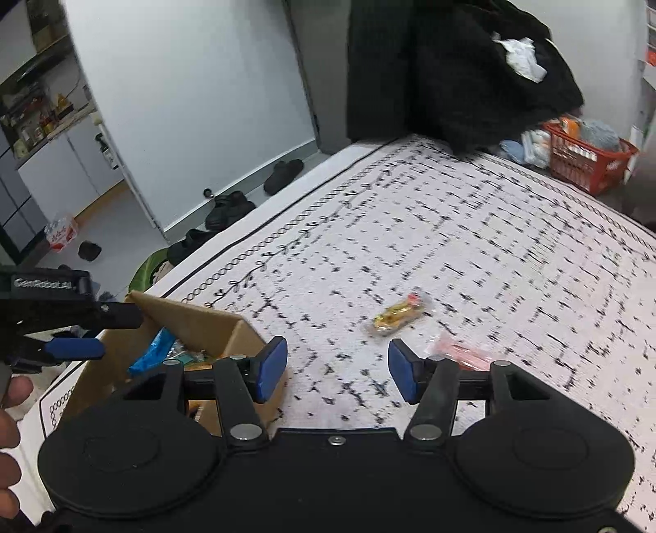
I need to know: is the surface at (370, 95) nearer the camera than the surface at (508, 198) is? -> no
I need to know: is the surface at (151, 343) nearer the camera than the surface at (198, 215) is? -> yes
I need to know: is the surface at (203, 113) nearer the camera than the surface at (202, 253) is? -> no
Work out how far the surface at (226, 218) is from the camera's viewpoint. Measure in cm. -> around 116.5 cm
